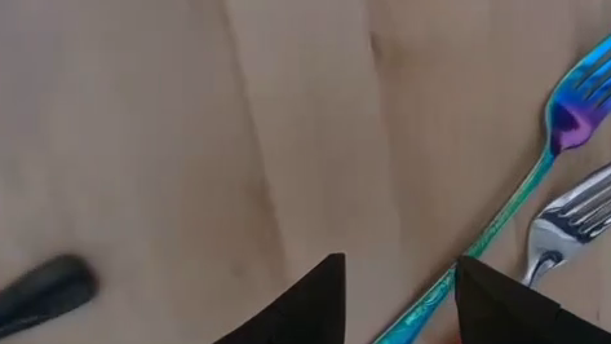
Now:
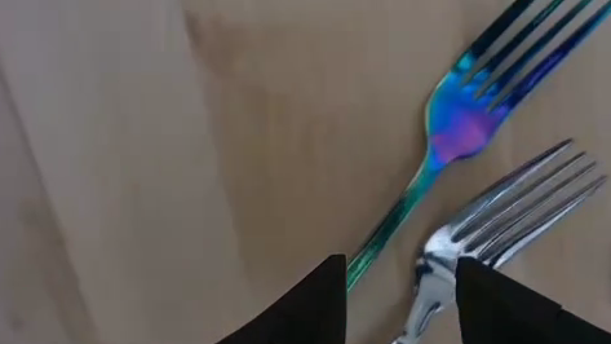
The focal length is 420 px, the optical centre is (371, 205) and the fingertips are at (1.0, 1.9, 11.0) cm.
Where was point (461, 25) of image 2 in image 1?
[572, 37]
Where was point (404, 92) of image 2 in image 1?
[528, 95]
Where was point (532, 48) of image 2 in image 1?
out of view
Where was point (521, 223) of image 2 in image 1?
out of view
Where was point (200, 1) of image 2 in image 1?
[382, 24]
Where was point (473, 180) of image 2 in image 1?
[578, 166]
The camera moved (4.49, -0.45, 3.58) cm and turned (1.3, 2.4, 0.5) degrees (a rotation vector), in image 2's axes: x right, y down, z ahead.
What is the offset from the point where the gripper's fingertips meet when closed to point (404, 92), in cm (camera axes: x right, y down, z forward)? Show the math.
Same point in image 1: (528, 95)
Lens distortion: small
With the camera's turn undone = (528, 95) rotated by (-1.3, -2.4, -0.5) degrees = (507, 105)
Disparity in x = 507 − 404 = 103 px
Pixels from centre = 507 − 371 = 136 px
Depth = (focal length × move right − pixels from centre × move ahead) ÷ disparity = (420 × 4.49 − 136 × 3.58) ÷ 103 = (1885.8 − 486.88) ÷ 103 = 1398.92 ÷ 103 = 13.6 cm
Right of the camera = (x − centre x) × depth ÷ focal length = (404 − 371) × 13.6 ÷ 420 = 1.1 cm
Down from the camera = (y − centre y) × depth ÷ focal length = (92 − 205) × 13.6 ÷ 420 = -3.7 cm
Offset = (right, down, depth) − fingertips = (1.1, -3.7, 13.6) − (1.0, 1.9, 11.0) = (0.1, -5.6, 2.6) cm
Between the fingers? no
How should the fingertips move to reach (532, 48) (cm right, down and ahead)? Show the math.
Same point in image 1: out of view, so can't triangulate
Depth ≈ 14.1 cm
Right of the camera = (x − centre x) × depth ÷ focal length = (532 − 371) × 14.1 ÷ 420 = 5.4 cm
Down from the camera = (y − centre y) × depth ÷ focal length = (48 − 205) × 14.1 ÷ 420 = -5.3 cm
Offset = (right, down, depth) − fingertips = (5.4, -5.3, 14.1) − (1.0, 1.9, 11.0) = (4.4, -7.2, 3.1) cm
Between the fingers? no
